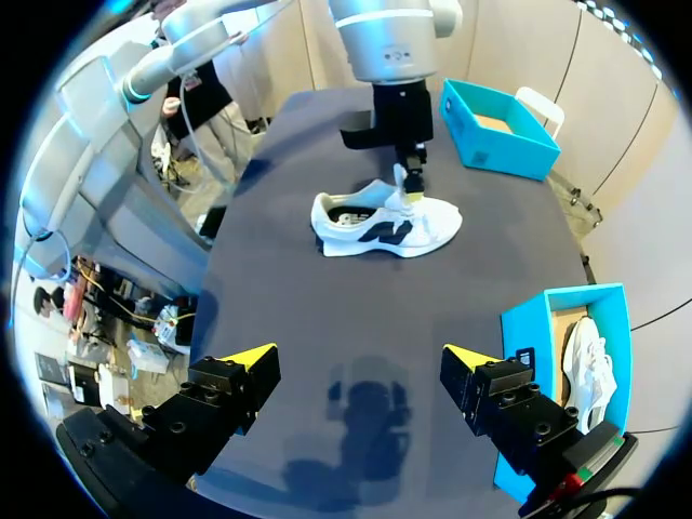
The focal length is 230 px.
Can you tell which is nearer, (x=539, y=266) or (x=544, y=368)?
(x=544, y=368)

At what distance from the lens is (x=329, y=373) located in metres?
0.357

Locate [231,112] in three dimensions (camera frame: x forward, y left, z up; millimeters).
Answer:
(956, 763, 902)

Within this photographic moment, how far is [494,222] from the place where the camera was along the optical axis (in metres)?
0.467

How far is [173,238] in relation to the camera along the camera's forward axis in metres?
0.575

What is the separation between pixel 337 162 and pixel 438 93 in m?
0.683

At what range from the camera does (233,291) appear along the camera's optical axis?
427 millimetres

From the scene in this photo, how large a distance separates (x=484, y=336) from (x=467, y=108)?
56.8 centimetres

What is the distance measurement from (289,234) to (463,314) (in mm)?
392

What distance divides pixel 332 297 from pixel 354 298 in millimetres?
40

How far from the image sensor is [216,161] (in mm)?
1080

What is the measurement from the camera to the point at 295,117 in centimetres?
70.1

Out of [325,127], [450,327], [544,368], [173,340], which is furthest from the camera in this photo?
[173,340]

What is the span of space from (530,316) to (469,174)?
0.413 meters

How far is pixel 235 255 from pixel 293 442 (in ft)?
1.343

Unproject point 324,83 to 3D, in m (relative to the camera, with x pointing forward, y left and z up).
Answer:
(1.578, 0.333, 1.672)

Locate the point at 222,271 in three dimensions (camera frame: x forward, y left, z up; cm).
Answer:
(44.7, 31.4, -1.4)

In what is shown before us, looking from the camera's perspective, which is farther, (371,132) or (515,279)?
(515,279)

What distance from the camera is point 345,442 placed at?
30.2cm

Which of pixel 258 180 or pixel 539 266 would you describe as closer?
pixel 539 266

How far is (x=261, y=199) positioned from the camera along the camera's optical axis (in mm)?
527

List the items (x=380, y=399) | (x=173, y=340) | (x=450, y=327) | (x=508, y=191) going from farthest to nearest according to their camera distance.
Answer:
(x=173, y=340) → (x=508, y=191) → (x=450, y=327) → (x=380, y=399)

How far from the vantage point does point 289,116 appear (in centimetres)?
71.2
